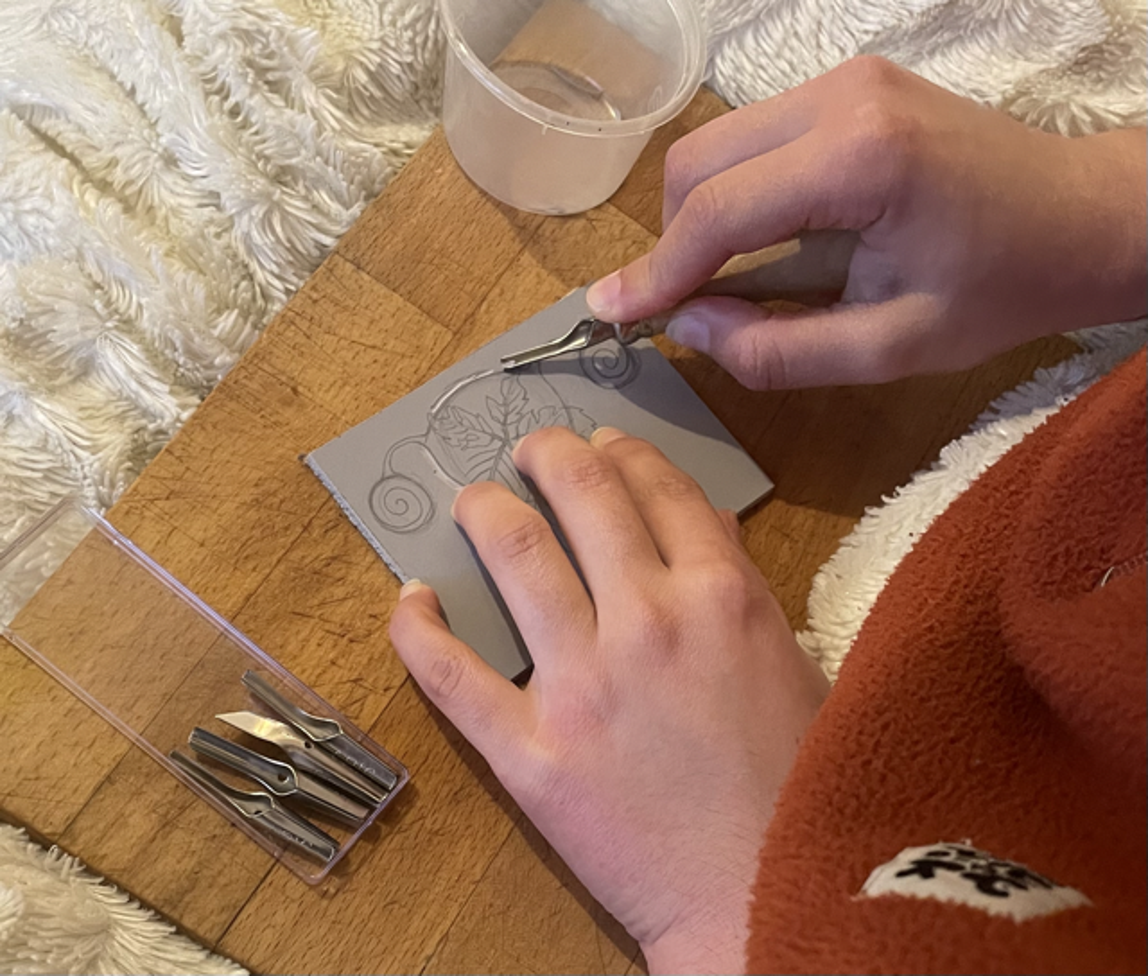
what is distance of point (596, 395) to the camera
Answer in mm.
412 mm
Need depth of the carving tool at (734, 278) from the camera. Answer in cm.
38.8 cm
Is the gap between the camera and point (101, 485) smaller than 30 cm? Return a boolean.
false
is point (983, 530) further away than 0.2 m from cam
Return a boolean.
true
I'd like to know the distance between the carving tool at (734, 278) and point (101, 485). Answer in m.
0.204 m
